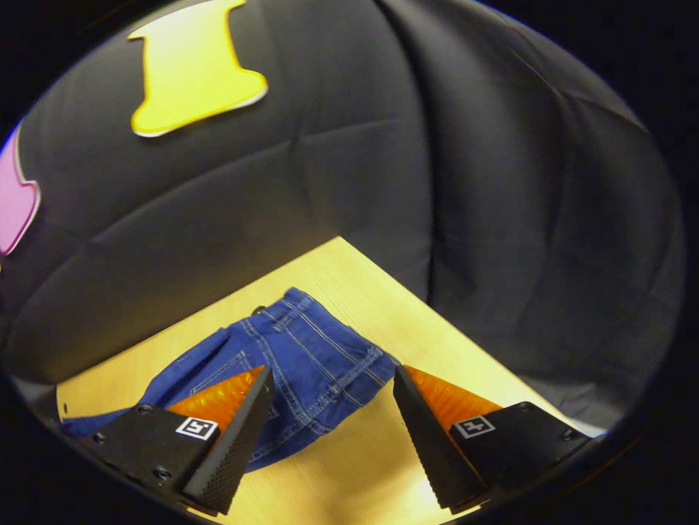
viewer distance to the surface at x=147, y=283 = 0.224 m
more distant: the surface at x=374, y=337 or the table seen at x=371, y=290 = The table seen at x=371, y=290
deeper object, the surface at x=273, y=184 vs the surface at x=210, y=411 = The surface at x=273, y=184
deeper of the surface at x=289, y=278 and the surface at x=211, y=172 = The surface at x=289, y=278
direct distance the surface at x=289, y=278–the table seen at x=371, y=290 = 0.113 m
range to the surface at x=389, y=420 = 0.145 m
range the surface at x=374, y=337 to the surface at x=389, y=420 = 0.091 m
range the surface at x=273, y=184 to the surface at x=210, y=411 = 0.274 m
